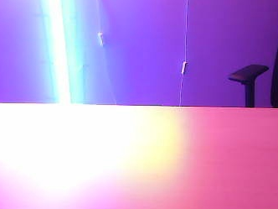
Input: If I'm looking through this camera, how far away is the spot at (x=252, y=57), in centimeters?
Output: 182.4 cm
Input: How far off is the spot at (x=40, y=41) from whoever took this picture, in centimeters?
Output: 195.0 cm
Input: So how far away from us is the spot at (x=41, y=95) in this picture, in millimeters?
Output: 2049 mm
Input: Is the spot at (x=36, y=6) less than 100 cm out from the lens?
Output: no
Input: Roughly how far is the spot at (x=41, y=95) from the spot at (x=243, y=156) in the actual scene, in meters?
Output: 1.657 m
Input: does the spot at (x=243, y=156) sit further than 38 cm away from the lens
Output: yes
